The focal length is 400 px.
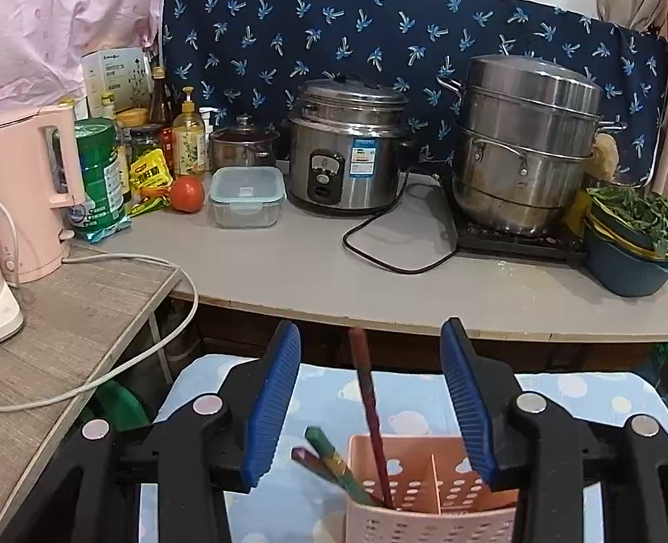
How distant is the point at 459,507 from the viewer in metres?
0.312

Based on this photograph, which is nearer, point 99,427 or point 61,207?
point 99,427

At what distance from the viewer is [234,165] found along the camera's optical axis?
92.3cm

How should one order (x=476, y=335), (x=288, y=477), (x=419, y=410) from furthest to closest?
(x=476, y=335) → (x=419, y=410) → (x=288, y=477)

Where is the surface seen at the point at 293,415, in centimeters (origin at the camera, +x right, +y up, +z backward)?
(-5.0, -16.9, -44.1)

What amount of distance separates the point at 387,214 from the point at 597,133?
57.1 cm

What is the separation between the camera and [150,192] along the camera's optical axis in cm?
76.1

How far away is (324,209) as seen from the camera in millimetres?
800

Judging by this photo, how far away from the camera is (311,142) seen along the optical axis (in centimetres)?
73.8

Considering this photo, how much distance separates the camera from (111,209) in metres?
0.650

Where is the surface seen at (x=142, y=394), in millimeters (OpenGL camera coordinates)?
(-358, -237, -654)

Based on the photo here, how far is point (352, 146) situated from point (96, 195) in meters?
0.493

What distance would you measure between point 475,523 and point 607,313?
53.0 cm

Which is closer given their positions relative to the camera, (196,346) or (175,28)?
(196,346)

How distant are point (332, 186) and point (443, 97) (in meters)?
0.430

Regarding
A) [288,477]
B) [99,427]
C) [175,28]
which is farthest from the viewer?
[175,28]

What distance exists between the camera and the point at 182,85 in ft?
3.248

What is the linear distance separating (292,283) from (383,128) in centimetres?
35.9

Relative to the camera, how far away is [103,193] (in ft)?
2.027

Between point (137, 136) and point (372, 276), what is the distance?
61.9 centimetres

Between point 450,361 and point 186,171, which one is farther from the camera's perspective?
point 186,171

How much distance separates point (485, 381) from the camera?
88mm

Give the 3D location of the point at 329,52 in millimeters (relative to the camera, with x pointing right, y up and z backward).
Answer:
(-19, 552, -893)
